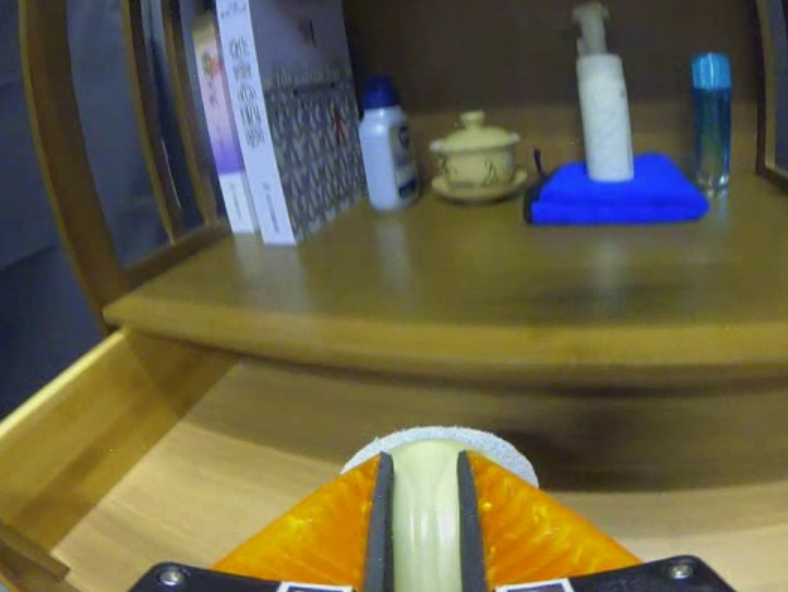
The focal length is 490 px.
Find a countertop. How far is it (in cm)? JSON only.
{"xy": [526, 293], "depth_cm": 26.3}
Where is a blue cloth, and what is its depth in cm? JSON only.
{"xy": [616, 194], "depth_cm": 34.6}
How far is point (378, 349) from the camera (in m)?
0.231
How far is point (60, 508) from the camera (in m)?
0.219
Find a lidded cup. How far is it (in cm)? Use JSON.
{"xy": [476, 154], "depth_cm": 39.6}
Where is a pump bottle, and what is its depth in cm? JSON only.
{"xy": [604, 96], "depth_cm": 38.3}
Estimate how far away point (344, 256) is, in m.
0.353
